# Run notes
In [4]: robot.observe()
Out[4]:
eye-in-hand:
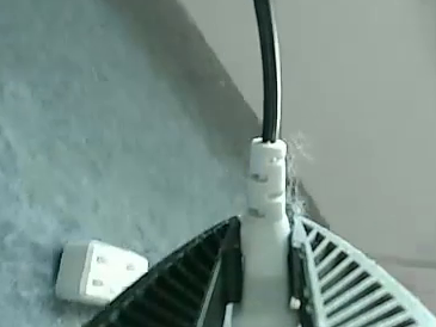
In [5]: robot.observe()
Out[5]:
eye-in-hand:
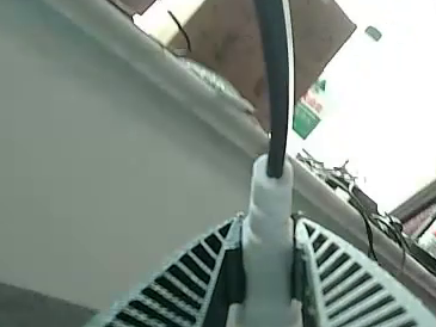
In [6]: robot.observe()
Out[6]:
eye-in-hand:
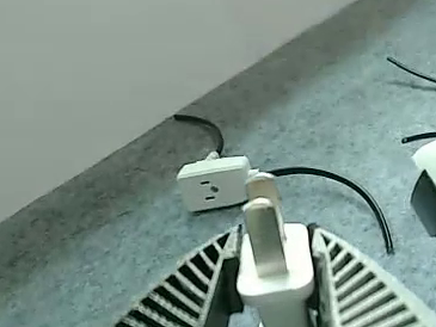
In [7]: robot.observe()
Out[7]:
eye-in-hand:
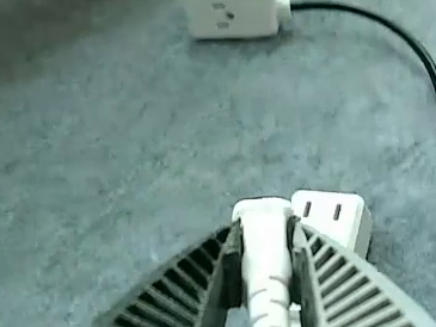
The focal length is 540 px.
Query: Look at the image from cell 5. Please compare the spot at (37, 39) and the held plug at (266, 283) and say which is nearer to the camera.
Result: The held plug at (266, 283).
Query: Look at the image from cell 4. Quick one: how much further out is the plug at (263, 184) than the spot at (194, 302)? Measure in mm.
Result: By about 23 millimetres.
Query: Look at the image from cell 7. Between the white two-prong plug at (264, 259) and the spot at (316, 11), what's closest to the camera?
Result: The white two-prong plug at (264, 259) is the nearer one.
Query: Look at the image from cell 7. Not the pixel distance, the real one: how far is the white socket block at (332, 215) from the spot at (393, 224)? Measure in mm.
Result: About 34 millimetres.
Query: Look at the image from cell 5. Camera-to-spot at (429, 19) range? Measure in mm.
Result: It's about 1065 millimetres away.
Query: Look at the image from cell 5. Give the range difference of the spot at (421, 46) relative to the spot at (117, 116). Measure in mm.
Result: 579 millimetres more distance.
